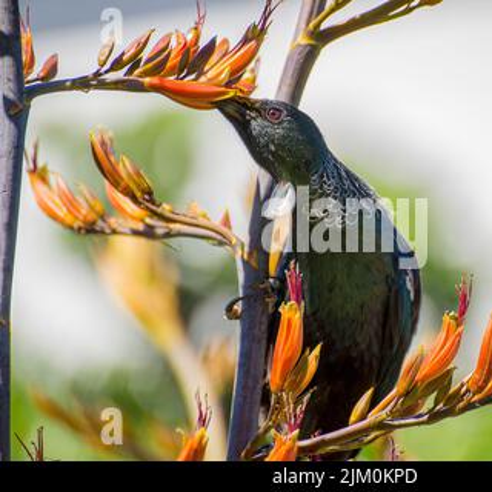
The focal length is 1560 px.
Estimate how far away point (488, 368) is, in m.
0.600
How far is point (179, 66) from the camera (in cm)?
60.2
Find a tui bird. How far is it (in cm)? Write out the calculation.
Pixel: (335, 279)
Opposite edges: (286, 103), (378, 398)
Apparent span = √((378 - 286)² + (398 - 103)²) = 309 px
True span ≈ 16.4 cm
Distance from the camera = focal length · true span / apparent span = 1560 · 16.4 / 309 = 82.8 cm
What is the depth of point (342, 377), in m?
0.845
